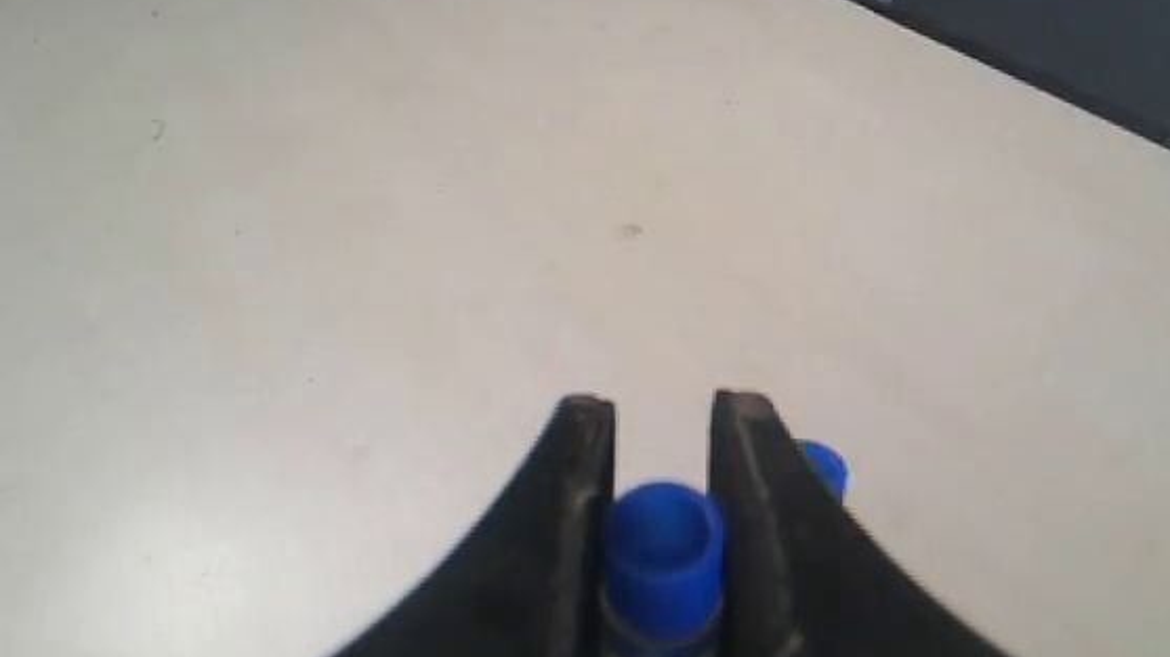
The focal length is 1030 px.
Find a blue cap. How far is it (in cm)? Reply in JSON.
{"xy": [664, 530], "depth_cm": 9.6}
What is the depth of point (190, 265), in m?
0.360
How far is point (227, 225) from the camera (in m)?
0.379
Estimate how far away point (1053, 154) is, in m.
0.400
